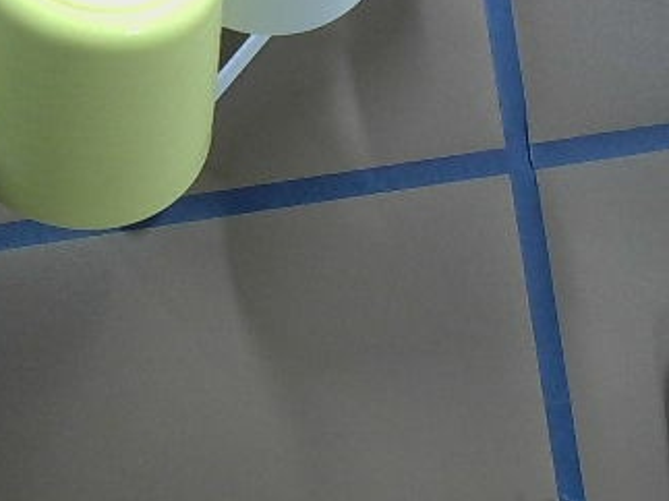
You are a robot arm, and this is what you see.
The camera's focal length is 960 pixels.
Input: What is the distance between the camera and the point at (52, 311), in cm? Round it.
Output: About 37 cm.
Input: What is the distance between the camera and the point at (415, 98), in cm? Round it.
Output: About 36 cm.
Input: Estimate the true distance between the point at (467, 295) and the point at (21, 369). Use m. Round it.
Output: About 0.17 m.
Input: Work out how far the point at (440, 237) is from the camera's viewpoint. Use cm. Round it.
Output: About 36 cm.
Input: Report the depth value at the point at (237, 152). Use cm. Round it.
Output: About 37 cm.
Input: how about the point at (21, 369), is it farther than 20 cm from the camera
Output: Yes.
